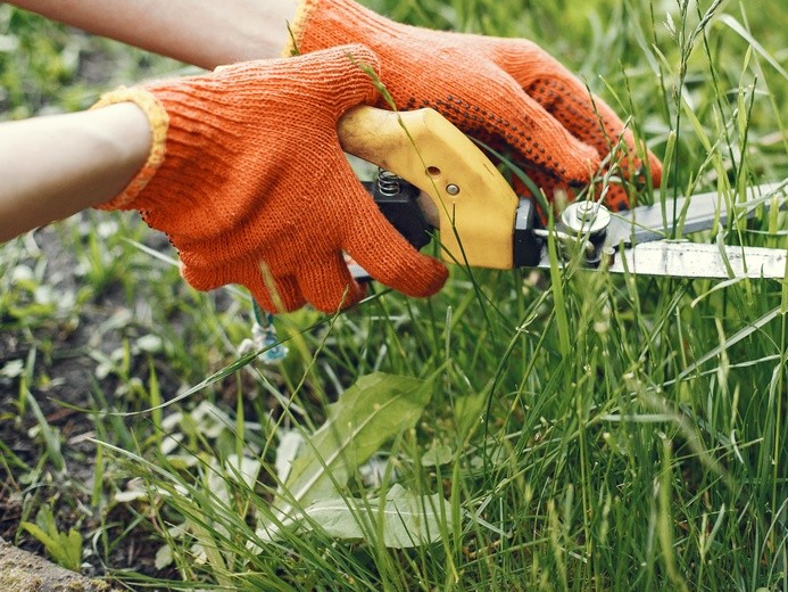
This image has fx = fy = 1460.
How much distance separates the camera from the orange knit glove located at (x=486, y=92)? Measure in inches. Number only.
Answer: 26
Find the distance between the shear handle grip located at (x=440, y=179) and the camera. Measure in inches. Number only.
Answer: 25
